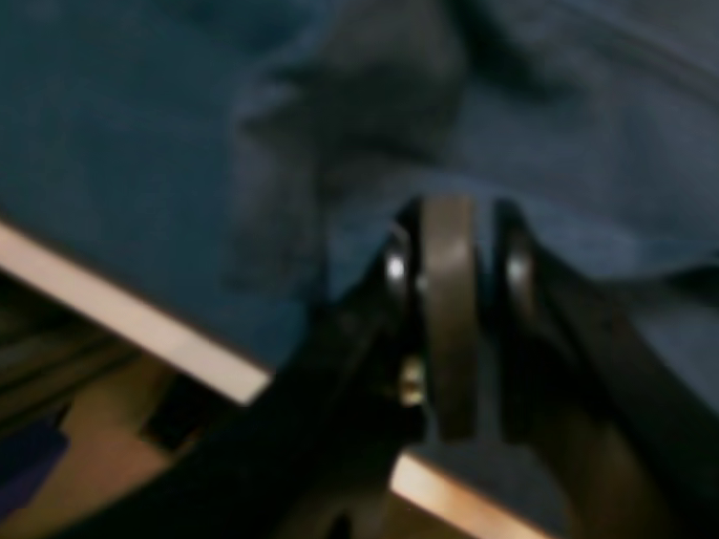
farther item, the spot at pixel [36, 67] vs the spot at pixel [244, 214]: The spot at pixel [36, 67].
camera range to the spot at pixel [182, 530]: 5 centimetres.
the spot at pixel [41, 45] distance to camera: 14 centimetres.
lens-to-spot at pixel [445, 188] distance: 12 centimetres.
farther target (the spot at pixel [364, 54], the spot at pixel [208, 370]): The spot at pixel [208, 370].
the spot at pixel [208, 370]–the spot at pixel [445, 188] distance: 7 centimetres.
